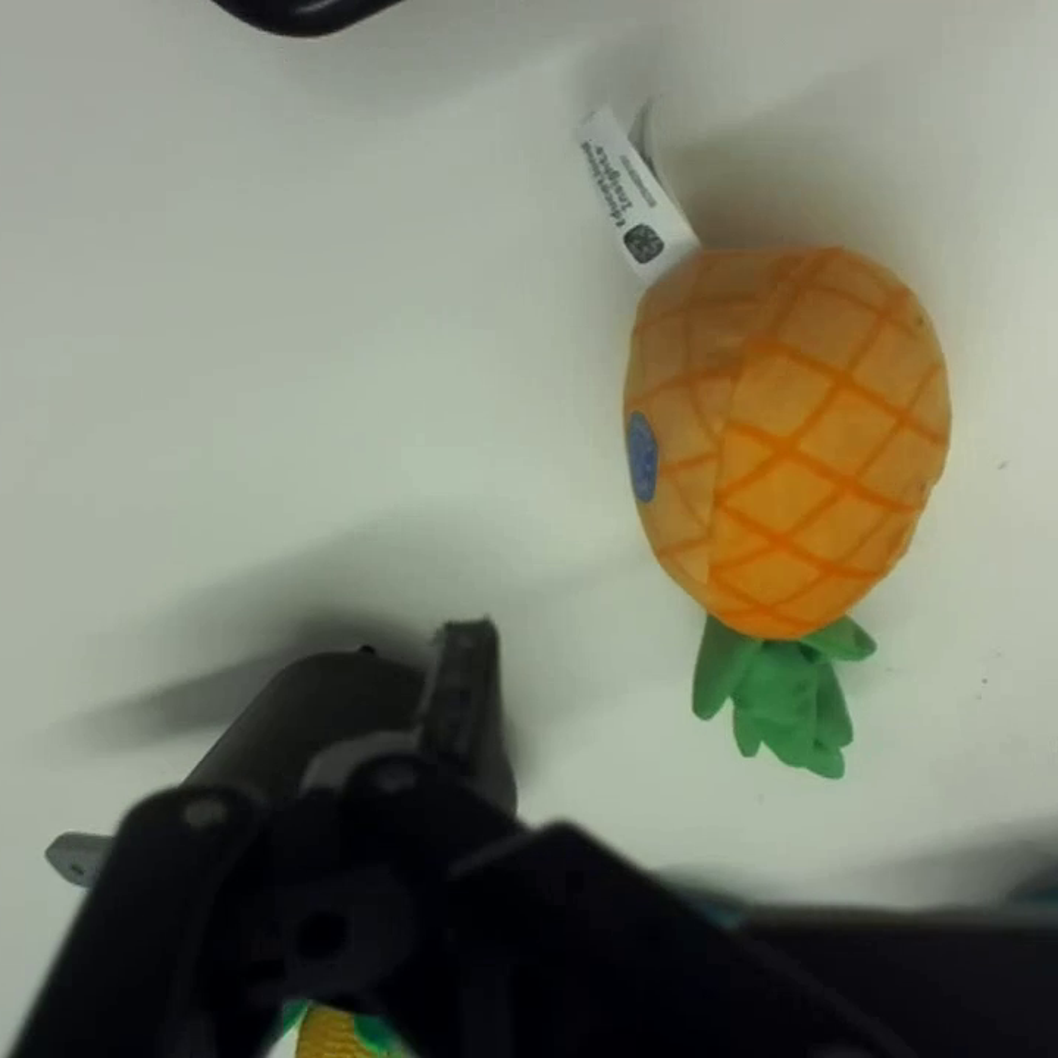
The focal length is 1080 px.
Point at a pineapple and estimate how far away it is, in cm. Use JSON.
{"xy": [786, 447], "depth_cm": 23.6}
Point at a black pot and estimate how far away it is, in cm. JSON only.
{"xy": [318, 719], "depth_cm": 35.3}
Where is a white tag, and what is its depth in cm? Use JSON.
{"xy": [639, 191], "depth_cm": 26.9}
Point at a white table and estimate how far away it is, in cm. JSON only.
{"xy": [65, 382], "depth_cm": 38.5}
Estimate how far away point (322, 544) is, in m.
0.392
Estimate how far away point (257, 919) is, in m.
0.108
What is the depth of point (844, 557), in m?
0.255
